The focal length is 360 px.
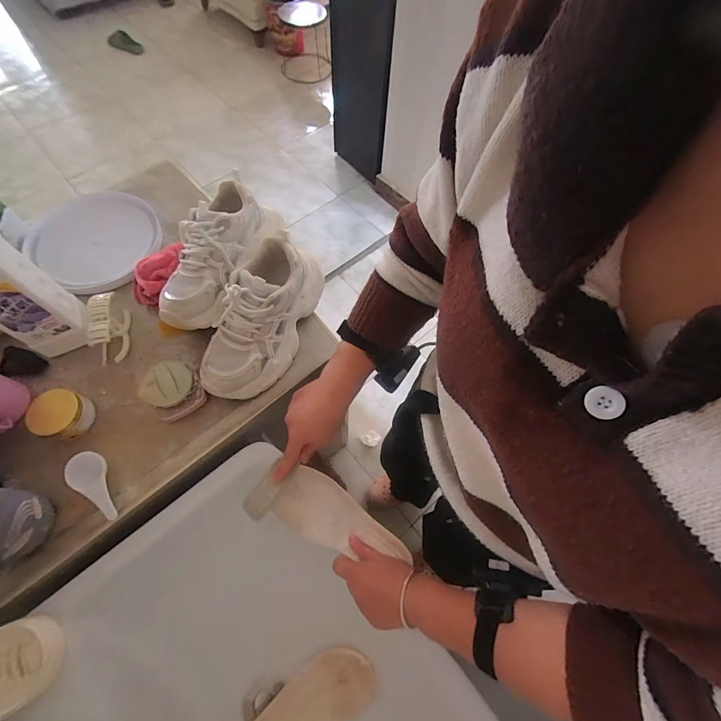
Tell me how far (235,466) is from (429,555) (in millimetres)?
707

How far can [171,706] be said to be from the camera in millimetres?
480

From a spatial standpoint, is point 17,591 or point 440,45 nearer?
point 17,591

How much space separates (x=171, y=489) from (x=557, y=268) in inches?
21.63

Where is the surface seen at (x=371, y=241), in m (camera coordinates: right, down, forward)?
(0.054, -0.571, 1.715)

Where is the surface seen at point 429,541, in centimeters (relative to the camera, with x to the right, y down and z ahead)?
(19.8, 52.1, 103.0)

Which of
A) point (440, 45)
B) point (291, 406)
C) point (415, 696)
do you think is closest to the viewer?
point (291, 406)

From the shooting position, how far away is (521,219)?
0.571ft

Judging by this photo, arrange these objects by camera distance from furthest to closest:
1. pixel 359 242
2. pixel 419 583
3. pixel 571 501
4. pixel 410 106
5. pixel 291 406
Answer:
1. pixel 359 242
2. pixel 410 106
3. pixel 291 406
4. pixel 419 583
5. pixel 571 501

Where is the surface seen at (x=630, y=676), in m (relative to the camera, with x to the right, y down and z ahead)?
(0.192, 0.225, 0.254)

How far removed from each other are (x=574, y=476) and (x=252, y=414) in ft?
1.471

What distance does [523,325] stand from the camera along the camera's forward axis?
7.89 inches

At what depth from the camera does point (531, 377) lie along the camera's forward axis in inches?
8.23

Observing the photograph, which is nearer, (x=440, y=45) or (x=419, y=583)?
(x=419, y=583)

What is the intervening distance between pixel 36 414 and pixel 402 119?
152.3 cm

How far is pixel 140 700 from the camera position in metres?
0.462

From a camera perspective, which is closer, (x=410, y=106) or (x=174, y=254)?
(x=174, y=254)

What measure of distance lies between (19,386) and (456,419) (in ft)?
2.043

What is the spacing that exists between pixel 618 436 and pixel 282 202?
1.852 meters

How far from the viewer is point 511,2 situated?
0.189 meters

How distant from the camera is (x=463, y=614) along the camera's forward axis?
35.6cm

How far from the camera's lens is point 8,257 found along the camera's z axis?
0.450 meters

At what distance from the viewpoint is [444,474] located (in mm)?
393
